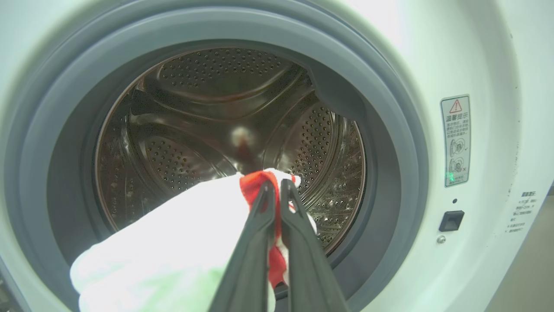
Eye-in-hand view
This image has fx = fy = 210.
camera range to the point at [462, 43]	14.1 centimetres
nearer item, the point at [407, 86] vs the point at [433, 180]	the point at [407, 86]
the point at [445, 119] distance from lens	16.2 centimetres
the point at [378, 58] distance to camera	14.2 centimetres
distance camera to the point at [467, 257]	20.9 centimetres
